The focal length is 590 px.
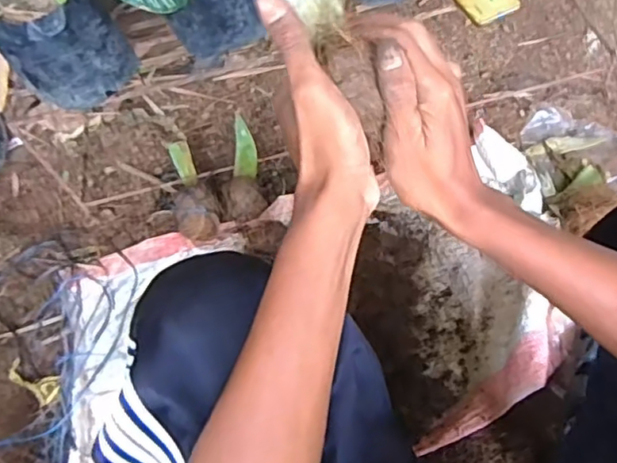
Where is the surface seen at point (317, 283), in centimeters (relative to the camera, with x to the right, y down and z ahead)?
(0.9, 3.1, 35.0)

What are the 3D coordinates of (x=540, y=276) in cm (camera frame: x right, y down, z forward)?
(15.2, 2.9, 36.1)

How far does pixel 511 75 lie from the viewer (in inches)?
46.77

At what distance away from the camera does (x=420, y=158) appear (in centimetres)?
36.0

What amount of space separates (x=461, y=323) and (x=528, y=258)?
55.5 centimetres

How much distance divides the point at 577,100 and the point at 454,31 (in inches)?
13.54

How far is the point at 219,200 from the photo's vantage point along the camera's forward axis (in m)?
1.09

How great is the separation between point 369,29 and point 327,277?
16.1 centimetres

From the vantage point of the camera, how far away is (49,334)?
1088 millimetres

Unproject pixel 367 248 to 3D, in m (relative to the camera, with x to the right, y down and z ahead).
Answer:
(0.110, 0.030, 1.005)

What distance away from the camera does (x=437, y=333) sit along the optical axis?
893mm

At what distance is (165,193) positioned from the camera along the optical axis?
115.9cm

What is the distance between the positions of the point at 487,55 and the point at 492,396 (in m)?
0.78

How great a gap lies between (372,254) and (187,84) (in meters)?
0.63

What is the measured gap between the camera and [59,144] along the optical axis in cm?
134.3

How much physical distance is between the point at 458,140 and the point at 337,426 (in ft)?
0.66

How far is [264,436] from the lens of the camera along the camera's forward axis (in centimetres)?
31.9

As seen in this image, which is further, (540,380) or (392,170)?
(540,380)

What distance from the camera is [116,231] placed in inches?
46.32
